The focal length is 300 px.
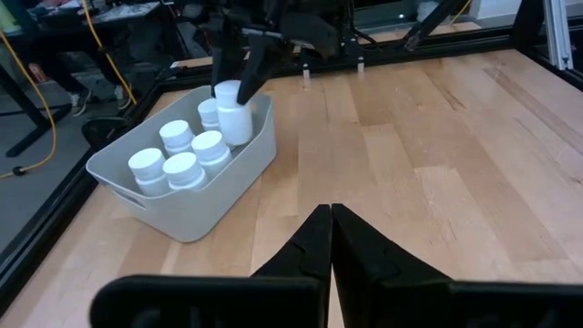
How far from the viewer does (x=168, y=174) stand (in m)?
0.30

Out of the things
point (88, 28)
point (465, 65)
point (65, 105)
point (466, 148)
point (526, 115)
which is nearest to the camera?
point (466, 148)

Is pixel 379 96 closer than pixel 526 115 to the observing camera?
No

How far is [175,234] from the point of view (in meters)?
0.31

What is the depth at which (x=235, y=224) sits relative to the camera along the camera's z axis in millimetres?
327

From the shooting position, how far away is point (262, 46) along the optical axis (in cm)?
31.6

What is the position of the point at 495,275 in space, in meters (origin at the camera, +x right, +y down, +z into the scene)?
(0.170, 0.092, 0.247)

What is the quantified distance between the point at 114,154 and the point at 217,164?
0.399 ft

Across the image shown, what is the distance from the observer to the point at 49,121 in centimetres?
241.8

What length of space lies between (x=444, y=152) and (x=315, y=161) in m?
0.16

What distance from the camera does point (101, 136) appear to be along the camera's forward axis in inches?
19.35

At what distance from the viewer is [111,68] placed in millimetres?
2041

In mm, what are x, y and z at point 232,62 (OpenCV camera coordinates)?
(-74, -127, 356)

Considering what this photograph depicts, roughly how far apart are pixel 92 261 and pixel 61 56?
2.75 m

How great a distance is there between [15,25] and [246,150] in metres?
2.15

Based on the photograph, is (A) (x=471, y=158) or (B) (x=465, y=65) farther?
(B) (x=465, y=65)

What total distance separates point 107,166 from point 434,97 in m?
0.47

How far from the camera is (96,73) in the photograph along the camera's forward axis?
2.58 metres

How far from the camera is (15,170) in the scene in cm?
194.8

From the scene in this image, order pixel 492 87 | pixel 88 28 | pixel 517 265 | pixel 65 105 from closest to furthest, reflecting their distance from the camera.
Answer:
1. pixel 517 265
2. pixel 492 87
3. pixel 88 28
4. pixel 65 105

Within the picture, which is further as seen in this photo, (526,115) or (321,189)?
(526,115)

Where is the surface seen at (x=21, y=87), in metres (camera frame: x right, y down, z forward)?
(-2.214, -0.644, 2.373)

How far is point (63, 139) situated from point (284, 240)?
256.2 cm
